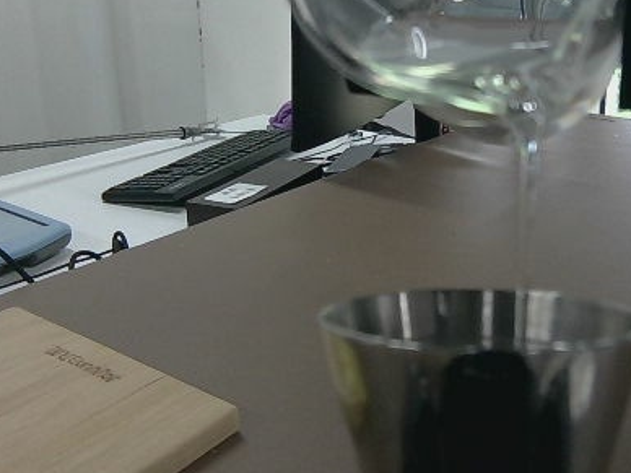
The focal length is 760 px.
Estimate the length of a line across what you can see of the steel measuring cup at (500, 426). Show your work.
Real size ~ 3.6 cm
Opposite edges: (347, 426), (622, 426)
Size in pixels = 622 - 347 = 275 px
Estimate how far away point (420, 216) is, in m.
0.829
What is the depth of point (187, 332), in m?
0.577
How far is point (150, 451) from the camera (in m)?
0.413
